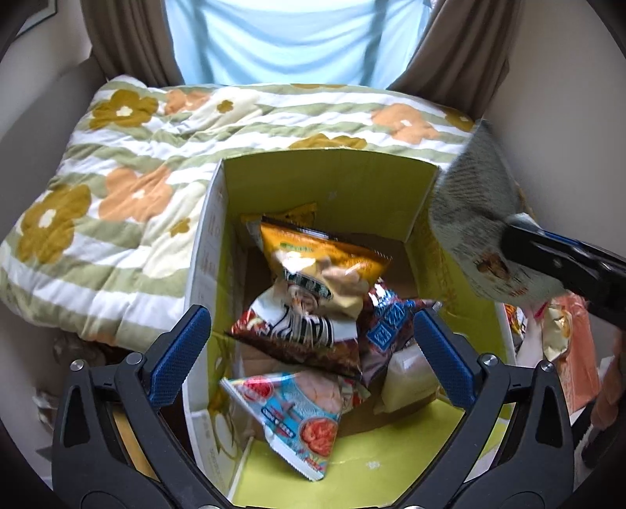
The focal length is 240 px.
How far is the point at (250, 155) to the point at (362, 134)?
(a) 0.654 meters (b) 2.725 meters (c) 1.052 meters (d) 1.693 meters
a
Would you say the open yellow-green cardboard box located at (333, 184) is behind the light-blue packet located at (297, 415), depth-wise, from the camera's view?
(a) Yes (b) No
a
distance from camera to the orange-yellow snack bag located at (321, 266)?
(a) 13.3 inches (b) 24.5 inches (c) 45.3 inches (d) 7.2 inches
d
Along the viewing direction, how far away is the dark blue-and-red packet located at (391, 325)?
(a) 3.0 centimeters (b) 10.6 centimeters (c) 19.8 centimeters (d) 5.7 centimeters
c
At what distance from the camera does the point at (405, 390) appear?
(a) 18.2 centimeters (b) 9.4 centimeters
a
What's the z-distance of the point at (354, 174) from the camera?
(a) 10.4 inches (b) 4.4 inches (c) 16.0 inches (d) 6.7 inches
a
